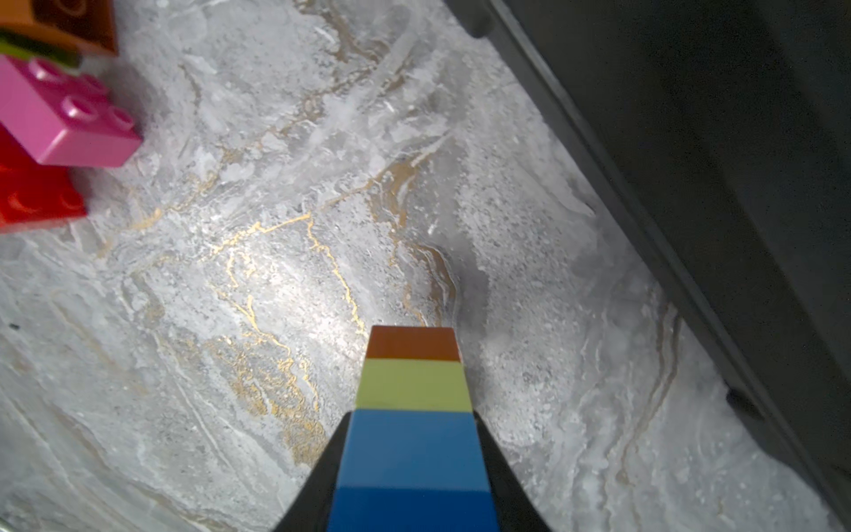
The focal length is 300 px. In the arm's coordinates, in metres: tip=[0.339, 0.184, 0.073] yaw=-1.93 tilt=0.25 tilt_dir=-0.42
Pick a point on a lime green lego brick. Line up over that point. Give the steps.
Lime green lego brick: at (69, 61)
Spot straight below the gripper: (412, 335)
Offset right in the picture: about -0.152 m
Offset up in the picture: about 0.121 m
Picture right, in the arm's axes = (cos(yaw), sin(yaw)) = (cos(-1.93), sin(-1.93)) = (-0.352, -0.936)
Picture up, in the arm's axes = (-sin(yaw), cos(yaw)) = (0.936, -0.352)
Move = offset right * picture right + offset up * picture up = -0.152 * (-0.352, -0.936) + 0.121 * (0.936, -0.352) = (0.167, 0.100) m
Target = tip + move = (0.339, 0.184) + (0.167, 0.100) = (0.506, 0.284) m
Distance to move = sqrt(0.167^2 + 0.100^2) = 0.195 m
Already lined up (within 0.02 m)? 0.195 >= 0.02, so no
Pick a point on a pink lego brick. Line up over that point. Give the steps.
Pink lego brick: at (60, 115)
Spot straight below the gripper: (412, 335)
Offset right in the picture: about -0.135 m
Offset up in the picture: about 0.096 m
Picture right, in the arm's axes = (cos(yaw), sin(yaw)) = (cos(-1.93), sin(-1.93)) = (-0.352, -0.936)
Picture up, in the arm's axes = (-sin(yaw), cos(yaw)) = (0.936, -0.352)
Move = offset right * picture right + offset up * picture up = -0.135 * (-0.352, -0.936) + 0.096 * (0.936, -0.352) = (0.137, 0.093) m
Target = tip + move = (0.339, 0.184) + (0.137, 0.093) = (0.476, 0.277) m
Distance to move = sqrt(0.137^2 + 0.093^2) = 0.166 m
Already lined up (within 0.02 m)? 0.166 >= 0.02, so no
